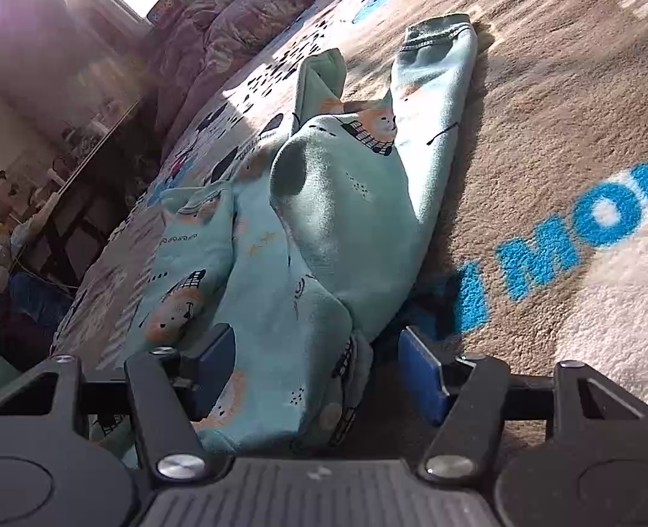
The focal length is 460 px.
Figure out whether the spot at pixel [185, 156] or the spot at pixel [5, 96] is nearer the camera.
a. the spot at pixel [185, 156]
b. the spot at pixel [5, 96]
a
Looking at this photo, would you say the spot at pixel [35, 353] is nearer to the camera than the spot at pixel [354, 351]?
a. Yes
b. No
b
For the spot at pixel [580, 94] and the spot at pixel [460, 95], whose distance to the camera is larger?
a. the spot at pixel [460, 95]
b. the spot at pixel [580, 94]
a
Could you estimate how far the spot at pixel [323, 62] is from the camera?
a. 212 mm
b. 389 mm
b
